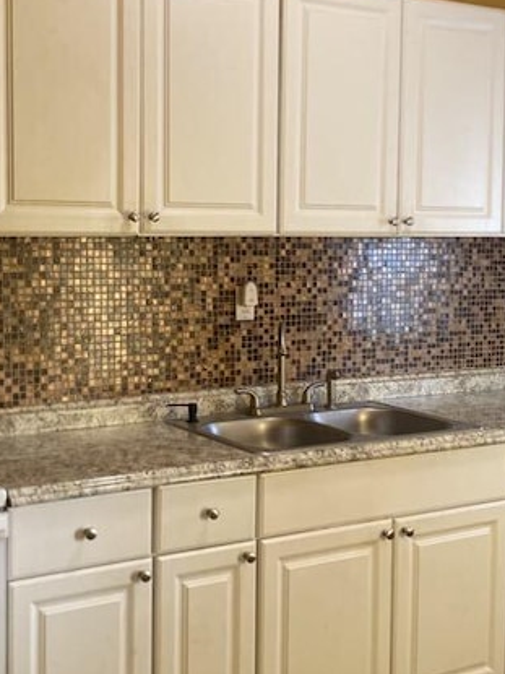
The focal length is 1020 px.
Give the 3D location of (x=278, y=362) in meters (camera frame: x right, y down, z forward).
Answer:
(0.08, 0.08, 3.23)

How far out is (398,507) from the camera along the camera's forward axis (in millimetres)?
2825

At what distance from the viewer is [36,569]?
2.28 metres

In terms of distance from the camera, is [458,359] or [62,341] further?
[458,359]

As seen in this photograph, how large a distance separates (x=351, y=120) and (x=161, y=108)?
24.6 inches

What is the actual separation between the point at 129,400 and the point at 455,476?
0.96 m

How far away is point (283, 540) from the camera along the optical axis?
8.62 feet

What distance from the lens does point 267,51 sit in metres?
2.82

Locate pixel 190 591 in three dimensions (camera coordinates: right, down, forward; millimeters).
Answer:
(-151, 621, 2501)

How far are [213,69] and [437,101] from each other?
0.81 metres

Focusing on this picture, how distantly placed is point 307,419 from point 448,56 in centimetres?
122

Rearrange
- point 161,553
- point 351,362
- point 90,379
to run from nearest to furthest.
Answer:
1. point 161,553
2. point 90,379
3. point 351,362

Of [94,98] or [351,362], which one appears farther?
[351,362]

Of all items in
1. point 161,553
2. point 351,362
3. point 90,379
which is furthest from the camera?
point 351,362

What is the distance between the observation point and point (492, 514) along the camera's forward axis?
3.02 m

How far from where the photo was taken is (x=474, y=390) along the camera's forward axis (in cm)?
372

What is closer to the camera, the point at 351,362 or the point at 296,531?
the point at 296,531

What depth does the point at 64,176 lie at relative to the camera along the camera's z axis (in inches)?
100

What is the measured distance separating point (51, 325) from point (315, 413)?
0.90m

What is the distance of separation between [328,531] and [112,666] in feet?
2.17

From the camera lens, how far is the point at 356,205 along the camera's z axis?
3.04 meters

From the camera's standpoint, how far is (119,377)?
298 cm

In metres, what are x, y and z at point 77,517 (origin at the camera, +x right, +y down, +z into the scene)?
(-0.40, 0.41, 2.33)
